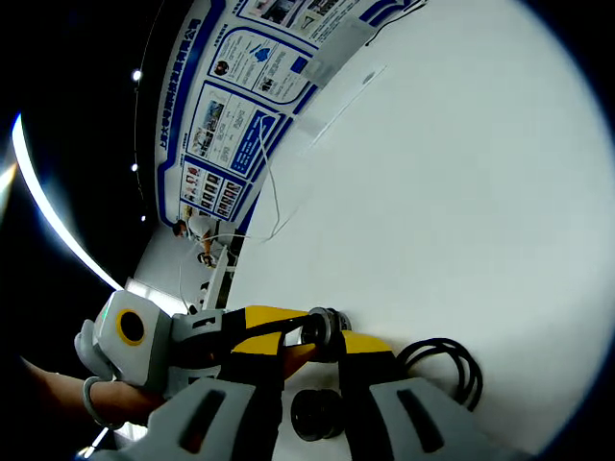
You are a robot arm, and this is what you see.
From where this photo was taken, how far away is the spot at 197,180 in mm? A rough figure will do.
around 2864 millimeters

In terms of depth, which comes first from the camera: the spot at 398,380 or the spot at 305,312?
the spot at 398,380

Range to the spot at 311,88 in mm? A rough figure will do.
around 1676 millimeters

So how far away from us is the spot at 214,95 in this picture in mm? A rough figure will do.
around 1706 millimeters

depth check: the spot at 412,205 beyond the spot at 421,91? True or false?
false

